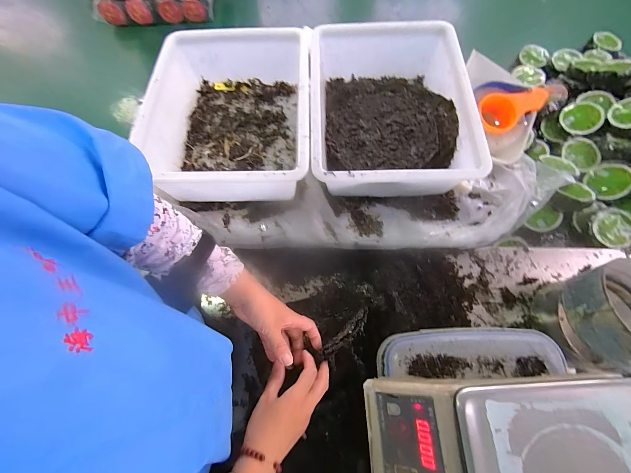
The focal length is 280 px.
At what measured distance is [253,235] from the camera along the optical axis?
52.3 centimetres

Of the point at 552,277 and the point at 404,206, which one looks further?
the point at 552,277

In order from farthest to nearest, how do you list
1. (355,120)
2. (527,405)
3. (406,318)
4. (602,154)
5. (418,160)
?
(602,154), (406,318), (355,120), (418,160), (527,405)

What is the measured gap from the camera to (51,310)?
17.1 centimetres

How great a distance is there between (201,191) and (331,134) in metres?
0.266

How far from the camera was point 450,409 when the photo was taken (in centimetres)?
34.8

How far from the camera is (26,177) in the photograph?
0.199m

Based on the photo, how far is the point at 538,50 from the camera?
1.785m

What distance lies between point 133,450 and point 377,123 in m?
0.562

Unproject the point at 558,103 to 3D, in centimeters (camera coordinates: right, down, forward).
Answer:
(114.0, -62.6, 133.2)

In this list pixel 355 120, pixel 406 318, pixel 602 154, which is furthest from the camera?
pixel 602 154

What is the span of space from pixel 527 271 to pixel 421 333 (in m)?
0.382

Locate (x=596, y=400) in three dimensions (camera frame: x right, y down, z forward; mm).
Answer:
(320, 187, 324)

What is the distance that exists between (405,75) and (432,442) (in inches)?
27.54

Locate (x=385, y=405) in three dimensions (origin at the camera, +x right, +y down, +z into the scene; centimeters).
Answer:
(9.9, 23.7, 40.0)

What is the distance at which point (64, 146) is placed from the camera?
250 mm

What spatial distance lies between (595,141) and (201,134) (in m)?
1.737

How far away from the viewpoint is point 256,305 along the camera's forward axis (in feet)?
1.245

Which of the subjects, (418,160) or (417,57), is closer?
(418,160)

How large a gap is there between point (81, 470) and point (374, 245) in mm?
472

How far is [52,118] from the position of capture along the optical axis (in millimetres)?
261

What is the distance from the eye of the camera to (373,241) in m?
0.537
